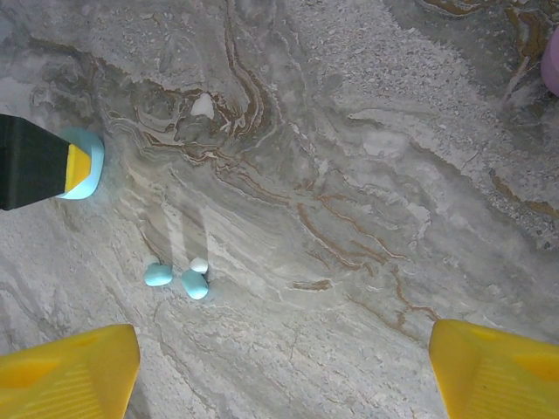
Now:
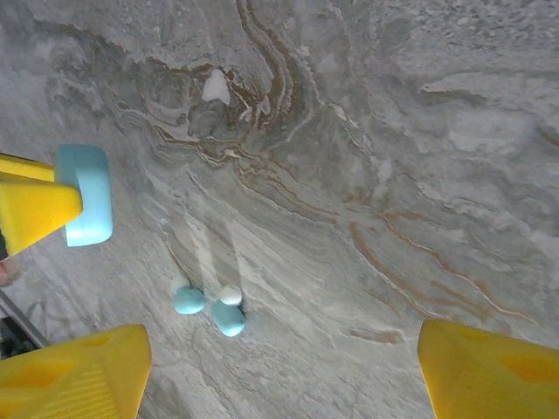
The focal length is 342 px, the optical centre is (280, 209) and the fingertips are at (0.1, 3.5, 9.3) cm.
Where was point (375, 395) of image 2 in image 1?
[309, 333]
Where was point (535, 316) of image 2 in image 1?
[411, 257]
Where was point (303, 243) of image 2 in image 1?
[262, 221]
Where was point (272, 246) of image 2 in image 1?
[238, 225]
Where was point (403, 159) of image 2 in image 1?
[335, 159]
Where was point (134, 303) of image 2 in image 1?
[96, 288]
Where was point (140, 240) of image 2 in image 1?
[113, 228]
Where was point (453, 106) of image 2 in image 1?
[366, 128]
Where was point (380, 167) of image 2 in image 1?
[320, 165]
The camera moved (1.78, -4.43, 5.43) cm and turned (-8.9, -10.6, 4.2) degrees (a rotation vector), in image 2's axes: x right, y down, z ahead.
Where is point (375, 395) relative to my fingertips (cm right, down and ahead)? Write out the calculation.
In image 1: (309, 333)
Lens distortion: small
Corrected for the turn = (309, 333) rotated by (8.9, 10.6, -4.2) degrees = (379, 274)
Shift in y = 274 - 395 = -121 px
Pixels from centre = 274 - 209 = 65 px
Depth = (focal length · move down - pixels from centre · move ahead) / shift = (342 · (-4.43) - 65 · 5.43) / (-121) = (-1515.06 - 352.95) / (-121) = -1868.01 / (-121) = 15.4 cm
Right of the camera = (x - centre x) · depth / focal length = (375 - 280) · 15.4 / 342 = 4.3 cm
Down from the camera = (y - centre y) · depth / focal length = (395 - 209) · 15.4 / 342 = 8.4 cm
Offset = (right, down, depth) - fingertips = (4.3, 8.4, 15.4) - (0.1, 3.5, 9.3) = (4.2, 4.9, 6.1) cm
If I closed now, would that point be between the fingertips? no
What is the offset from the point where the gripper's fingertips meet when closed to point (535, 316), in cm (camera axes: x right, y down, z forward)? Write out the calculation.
In image 1: (411, 257)
Lens distortion: small
Corrected for the turn = (411, 257) rotated by (8.9, 10.6, -4.2) degrees = (490, 192)
Shift in y = 192 - 316 = -124 px
Pixels from centre = 192 - 209 = -17 px
Depth = (focal length · move down - pixels from centre · move ahead) / shift = (342 · (-4.43) - (-17) · 5.43) / (-124) = (-1515.06 - (-92.31)) / (-124) = -1422.75 / (-124) = 11.5 cm
Right of the camera = (x - centre x) · depth / focal length = (535 - 280) · 11.5 / 342 = 8.6 cm
Down from the camera = (y - centre y) · depth / focal length = (316 - 209) · 11.5 / 342 = 3.6 cm
Offset = (right, down, depth) - fingertips = (8.6, 3.6, 11.5) - (0.1, 3.5, 9.3) = (8.5, 0.1, 2.2) cm
If I closed now, would that point be between the fingertips? no
